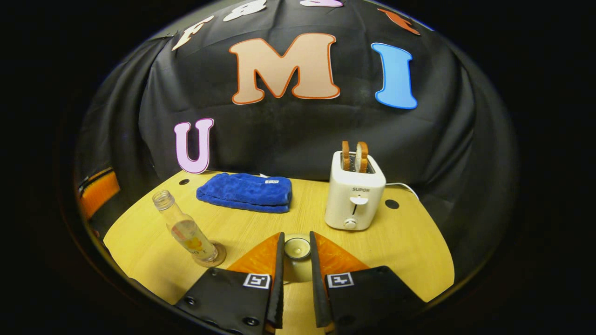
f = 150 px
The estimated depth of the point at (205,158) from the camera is 56.0 centimeters.
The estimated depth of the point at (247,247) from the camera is 29.9 centimeters.
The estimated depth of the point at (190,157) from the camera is 60.0 centimeters.
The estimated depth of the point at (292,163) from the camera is 58.4 centimeters.
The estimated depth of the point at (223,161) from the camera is 62.9 centimeters.
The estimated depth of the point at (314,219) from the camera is 39.7 centimeters.
